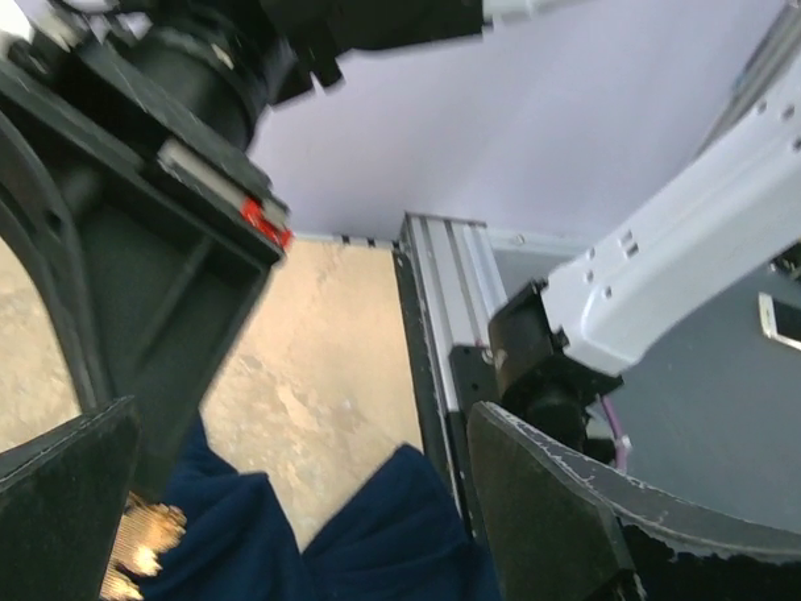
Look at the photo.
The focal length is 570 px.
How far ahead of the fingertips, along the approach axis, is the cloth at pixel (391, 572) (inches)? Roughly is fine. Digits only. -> 2
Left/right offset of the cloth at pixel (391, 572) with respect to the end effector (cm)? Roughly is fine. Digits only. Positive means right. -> 5
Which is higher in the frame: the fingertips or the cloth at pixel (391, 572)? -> the fingertips
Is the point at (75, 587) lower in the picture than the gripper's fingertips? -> yes
